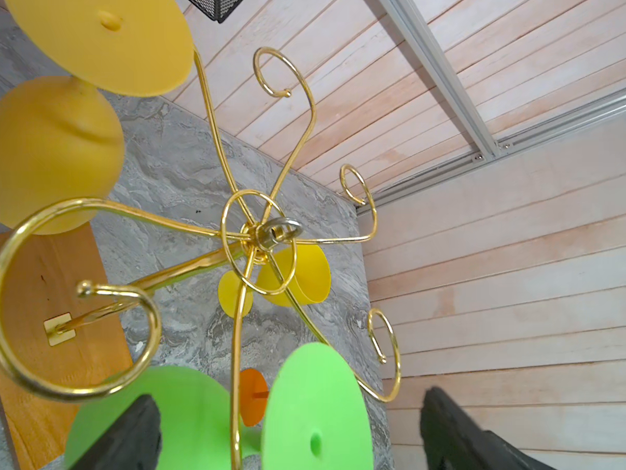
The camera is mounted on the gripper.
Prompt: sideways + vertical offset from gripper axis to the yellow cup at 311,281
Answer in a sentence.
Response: Shift 1.2 inches to the right and 9.2 inches down.

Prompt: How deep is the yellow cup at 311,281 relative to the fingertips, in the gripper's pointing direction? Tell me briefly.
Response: Something like 13.7 inches.

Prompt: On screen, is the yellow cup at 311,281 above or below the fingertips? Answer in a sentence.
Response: In the image, the yellow cup at 311,281 is above the fingertips.

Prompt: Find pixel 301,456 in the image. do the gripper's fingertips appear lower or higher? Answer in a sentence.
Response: The gripper's fingertips are higher in the image.

